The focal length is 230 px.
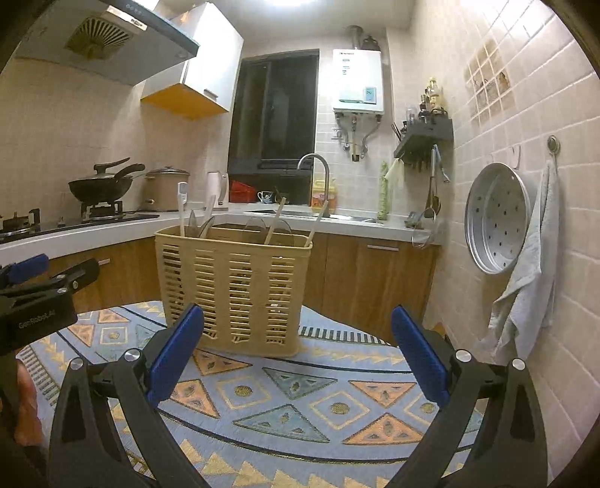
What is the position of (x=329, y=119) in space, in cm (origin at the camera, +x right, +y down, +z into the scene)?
(21.8, -90.4, 148.5)

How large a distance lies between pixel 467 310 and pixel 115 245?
3.628 ft

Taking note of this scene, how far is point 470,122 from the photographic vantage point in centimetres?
55.8

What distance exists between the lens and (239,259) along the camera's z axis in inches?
9.44

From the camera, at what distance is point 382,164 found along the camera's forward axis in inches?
56.99

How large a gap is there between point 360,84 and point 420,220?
1.034 metres

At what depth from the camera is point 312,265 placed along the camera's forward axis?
108.2cm

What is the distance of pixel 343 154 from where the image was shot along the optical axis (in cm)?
150.9

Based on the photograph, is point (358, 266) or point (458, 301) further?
point (358, 266)

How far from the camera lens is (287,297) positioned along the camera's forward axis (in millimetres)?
254

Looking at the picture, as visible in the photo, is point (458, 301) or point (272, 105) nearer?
point (458, 301)

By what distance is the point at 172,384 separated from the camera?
0.223 ft

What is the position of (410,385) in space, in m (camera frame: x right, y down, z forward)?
(0.137, 0.172, 0.220)

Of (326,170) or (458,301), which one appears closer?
(458,301)

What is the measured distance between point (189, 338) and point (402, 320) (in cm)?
9.9

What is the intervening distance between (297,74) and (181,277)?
1923mm

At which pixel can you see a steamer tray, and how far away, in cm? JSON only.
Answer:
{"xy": [495, 218], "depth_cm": 45.5}

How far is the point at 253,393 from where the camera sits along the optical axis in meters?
0.204
